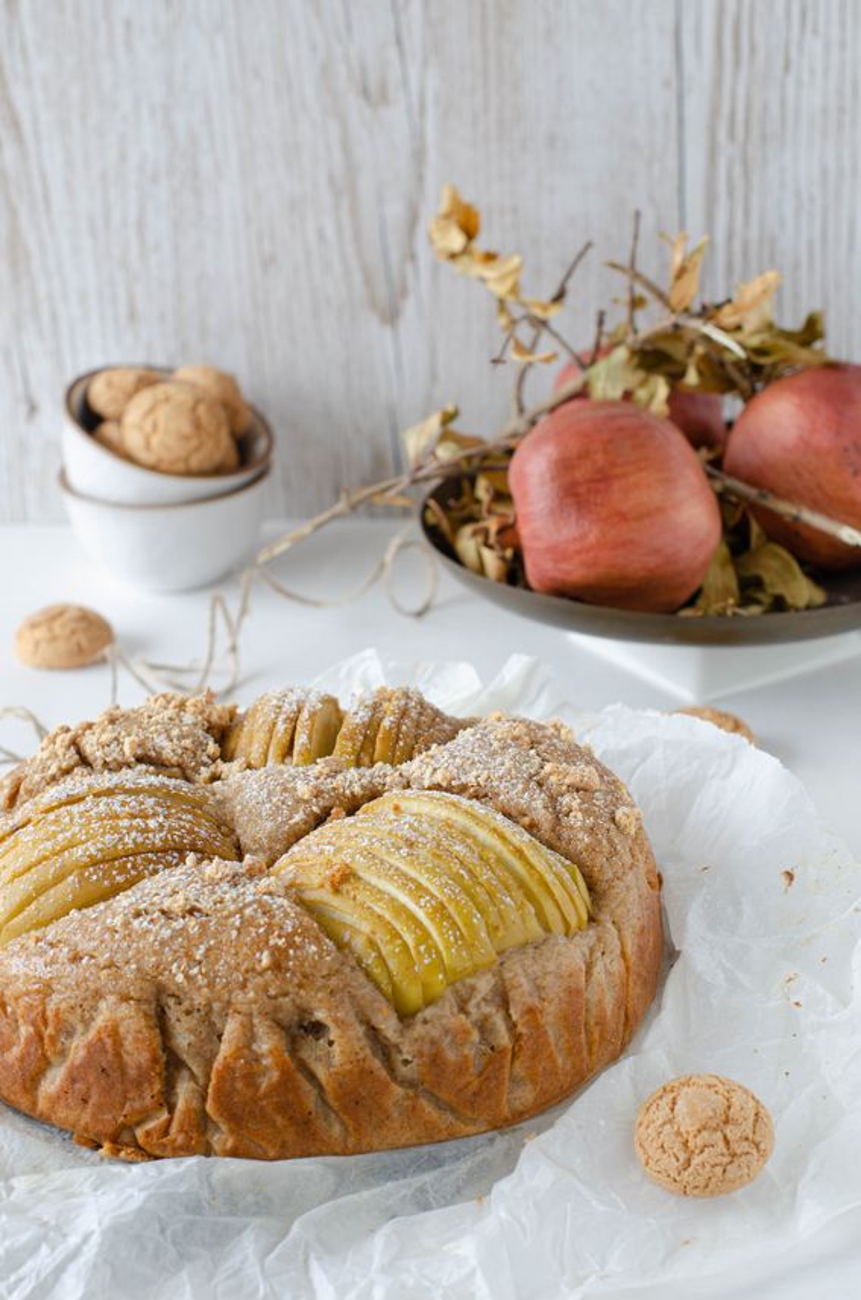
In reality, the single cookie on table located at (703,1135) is 4.2 centimeters wide.
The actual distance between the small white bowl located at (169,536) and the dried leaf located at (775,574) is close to 27.7 centimeters.
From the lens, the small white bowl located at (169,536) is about 105.7 centimeters away.
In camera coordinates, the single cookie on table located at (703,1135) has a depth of 70.1 centimeters.
